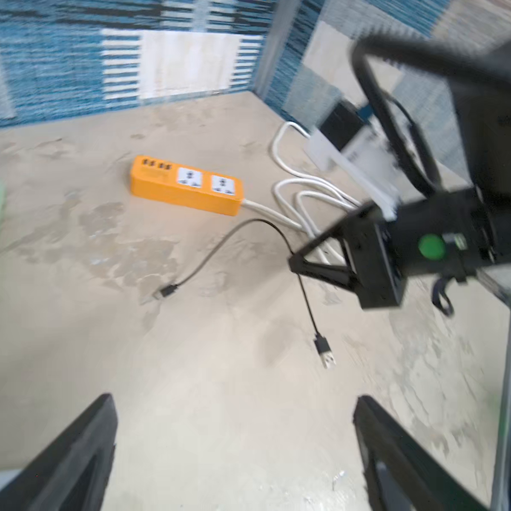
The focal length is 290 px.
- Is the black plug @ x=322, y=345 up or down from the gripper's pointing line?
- down
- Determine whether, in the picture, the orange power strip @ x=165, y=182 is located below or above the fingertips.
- above
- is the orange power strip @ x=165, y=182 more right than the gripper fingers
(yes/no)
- no
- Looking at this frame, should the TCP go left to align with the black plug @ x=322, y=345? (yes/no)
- no
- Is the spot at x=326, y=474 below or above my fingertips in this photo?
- below
